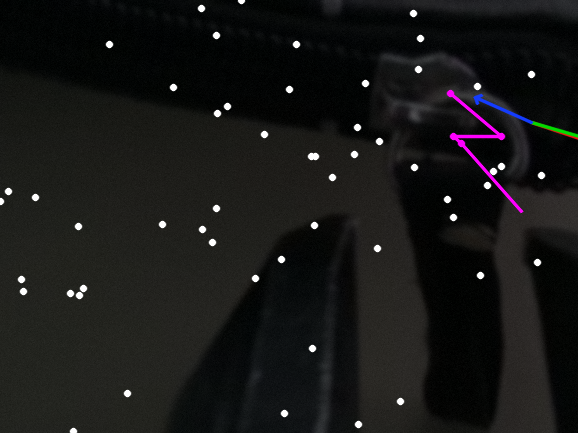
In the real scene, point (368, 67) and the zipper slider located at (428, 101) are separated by 0.007 meters, point to point.
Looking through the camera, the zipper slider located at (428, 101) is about 0.081 meters away.
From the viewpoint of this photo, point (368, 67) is 0.081 meters away.
